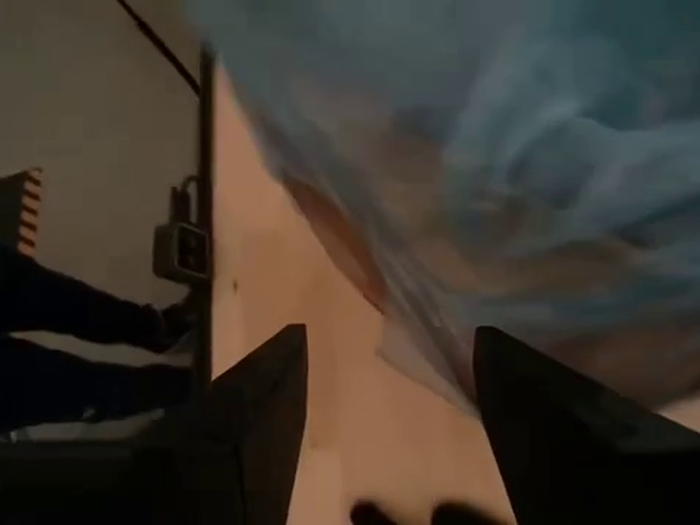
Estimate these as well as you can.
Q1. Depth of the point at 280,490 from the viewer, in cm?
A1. approx. 7.9 centimeters

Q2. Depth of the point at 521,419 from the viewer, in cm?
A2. approx. 8.0 centimeters

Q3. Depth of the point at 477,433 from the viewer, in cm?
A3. approx. 38.5 centimeters

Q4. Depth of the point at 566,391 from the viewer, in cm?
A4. approx. 7.1 centimeters

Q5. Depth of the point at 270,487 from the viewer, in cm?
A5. approx. 7.3 centimeters

